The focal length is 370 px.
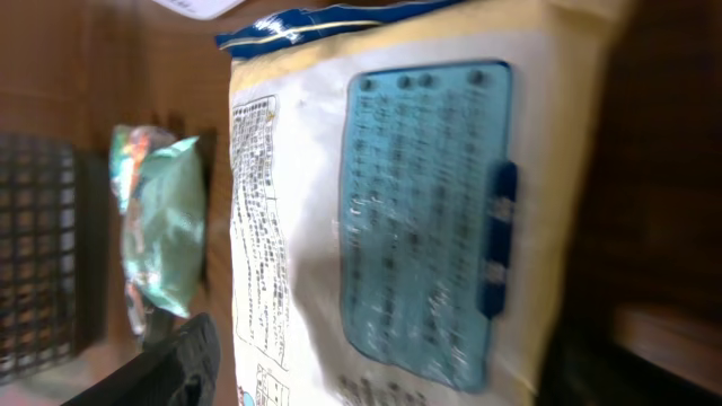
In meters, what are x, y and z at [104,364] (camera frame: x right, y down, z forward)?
(-0.443, 0.286, 0.633)

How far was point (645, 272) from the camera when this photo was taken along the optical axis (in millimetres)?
78

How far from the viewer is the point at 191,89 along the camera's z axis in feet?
0.929

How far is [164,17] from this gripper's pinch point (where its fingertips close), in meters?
0.362

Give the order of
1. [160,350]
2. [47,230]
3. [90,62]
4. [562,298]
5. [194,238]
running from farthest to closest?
[90,62] → [47,230] → [194,238] → [562,298] → [160,350]

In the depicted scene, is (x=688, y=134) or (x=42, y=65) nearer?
(x=688, y=134)

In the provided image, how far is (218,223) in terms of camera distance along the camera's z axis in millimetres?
248

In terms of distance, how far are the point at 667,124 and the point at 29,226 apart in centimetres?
68.1

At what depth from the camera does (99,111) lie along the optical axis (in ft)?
2.036

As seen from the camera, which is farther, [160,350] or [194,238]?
[194,238]

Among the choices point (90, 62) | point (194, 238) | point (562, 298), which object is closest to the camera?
point (562, 298)

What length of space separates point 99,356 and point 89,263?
0.212 metres

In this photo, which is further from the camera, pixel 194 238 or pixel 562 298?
pixel 194 238

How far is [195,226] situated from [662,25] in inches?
10.16

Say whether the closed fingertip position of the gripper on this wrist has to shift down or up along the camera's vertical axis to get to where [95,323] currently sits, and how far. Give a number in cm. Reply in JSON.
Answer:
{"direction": "down", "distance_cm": 16.9}

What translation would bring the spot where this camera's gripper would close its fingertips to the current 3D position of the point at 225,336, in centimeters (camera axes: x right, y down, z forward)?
(-8.8, 5.6, 14.8)

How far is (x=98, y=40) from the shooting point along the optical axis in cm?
61.8

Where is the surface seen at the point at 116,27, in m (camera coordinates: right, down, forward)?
(-0.331, -0.239, 0.498)

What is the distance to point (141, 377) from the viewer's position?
0.060 m

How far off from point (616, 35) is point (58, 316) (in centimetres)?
74.2

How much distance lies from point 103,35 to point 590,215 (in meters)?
0.738

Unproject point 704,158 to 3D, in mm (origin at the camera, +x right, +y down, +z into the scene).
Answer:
(68, -8, 71)

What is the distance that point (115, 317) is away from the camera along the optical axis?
0.541 metres

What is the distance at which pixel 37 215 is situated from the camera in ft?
1.677

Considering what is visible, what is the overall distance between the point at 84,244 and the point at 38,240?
5.4 cm

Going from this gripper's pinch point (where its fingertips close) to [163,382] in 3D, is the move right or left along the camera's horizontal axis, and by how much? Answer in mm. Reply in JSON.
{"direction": "left", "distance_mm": 34}

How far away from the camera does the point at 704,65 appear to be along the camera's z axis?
0.233ft
